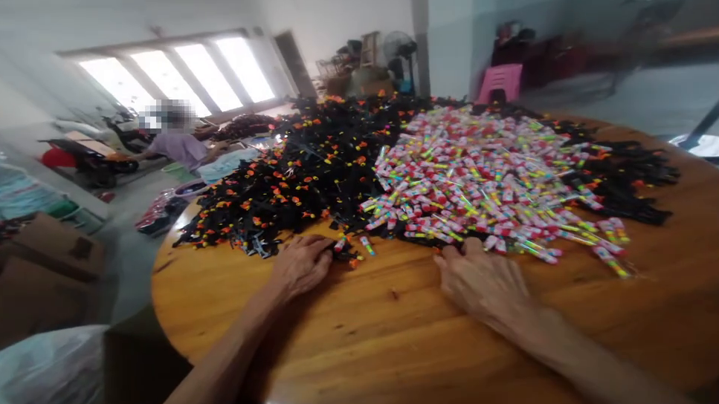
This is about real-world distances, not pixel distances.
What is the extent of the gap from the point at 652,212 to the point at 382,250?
1.403ft

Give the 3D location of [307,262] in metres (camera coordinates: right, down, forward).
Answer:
(-0.078, 0.118, 0.350)

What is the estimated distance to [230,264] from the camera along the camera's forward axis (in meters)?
0.463

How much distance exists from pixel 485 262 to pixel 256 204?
18.50 inches

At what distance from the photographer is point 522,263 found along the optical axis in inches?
13.30

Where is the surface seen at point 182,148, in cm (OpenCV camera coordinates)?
(-146.9, -59.3, 188.2)

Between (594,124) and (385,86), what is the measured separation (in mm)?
4507

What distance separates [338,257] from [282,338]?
16.1 cm

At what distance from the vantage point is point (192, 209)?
28.58 inches

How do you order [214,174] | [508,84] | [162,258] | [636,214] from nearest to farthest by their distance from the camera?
1. [636,214]
2. [162,258]
3. [214,174]
4. [508,84]

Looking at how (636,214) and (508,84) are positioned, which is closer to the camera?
(636,214)

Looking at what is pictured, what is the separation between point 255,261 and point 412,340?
32.2cm

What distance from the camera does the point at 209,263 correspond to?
0.487 m

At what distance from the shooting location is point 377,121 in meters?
0.526

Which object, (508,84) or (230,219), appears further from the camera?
(508,84)

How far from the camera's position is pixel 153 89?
224.96 inches

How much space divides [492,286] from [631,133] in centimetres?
67.3

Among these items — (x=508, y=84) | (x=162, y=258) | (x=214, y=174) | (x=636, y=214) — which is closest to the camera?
(x=636, y=214)

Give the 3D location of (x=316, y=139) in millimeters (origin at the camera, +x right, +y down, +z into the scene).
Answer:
(-89, -172, 470)

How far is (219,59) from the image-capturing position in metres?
5.980

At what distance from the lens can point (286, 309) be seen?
0.319m

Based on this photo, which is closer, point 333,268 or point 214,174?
point 333,268

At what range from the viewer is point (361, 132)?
0.469 meters
